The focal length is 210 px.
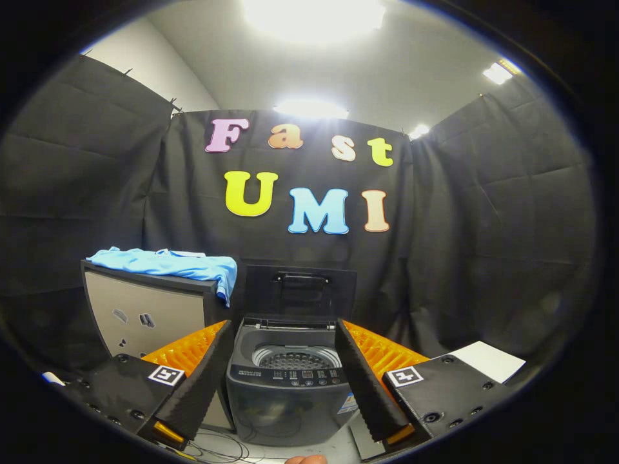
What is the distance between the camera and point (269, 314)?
648 mm

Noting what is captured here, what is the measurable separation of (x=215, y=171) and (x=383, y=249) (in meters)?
1.171

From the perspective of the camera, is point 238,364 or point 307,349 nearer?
point 238,364

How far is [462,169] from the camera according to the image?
951mm

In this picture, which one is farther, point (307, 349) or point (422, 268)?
point (422, 268)

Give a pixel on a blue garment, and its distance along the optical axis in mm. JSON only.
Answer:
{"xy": [166, 263], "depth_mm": 393}

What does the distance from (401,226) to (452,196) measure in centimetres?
41.3

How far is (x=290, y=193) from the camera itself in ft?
4.001

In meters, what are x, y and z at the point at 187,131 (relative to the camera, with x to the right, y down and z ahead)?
(-0.795, -0.800, 1.096)

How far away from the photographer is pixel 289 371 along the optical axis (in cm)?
37.8

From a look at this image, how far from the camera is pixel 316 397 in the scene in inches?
12.46

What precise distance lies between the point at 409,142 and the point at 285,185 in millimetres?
1066

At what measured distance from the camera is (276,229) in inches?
46.82

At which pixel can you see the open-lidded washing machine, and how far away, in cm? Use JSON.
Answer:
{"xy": [289, 386], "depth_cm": 32.4}

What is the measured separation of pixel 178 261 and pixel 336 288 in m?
0.486

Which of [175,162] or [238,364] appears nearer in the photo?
[238,364]

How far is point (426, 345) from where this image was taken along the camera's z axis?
34.87 inches

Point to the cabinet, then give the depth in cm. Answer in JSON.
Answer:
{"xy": [150, 312], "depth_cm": 33.7}

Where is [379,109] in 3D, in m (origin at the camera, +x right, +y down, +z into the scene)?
(0.963, -1.864, 2.232)

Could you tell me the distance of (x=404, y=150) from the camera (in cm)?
135.8
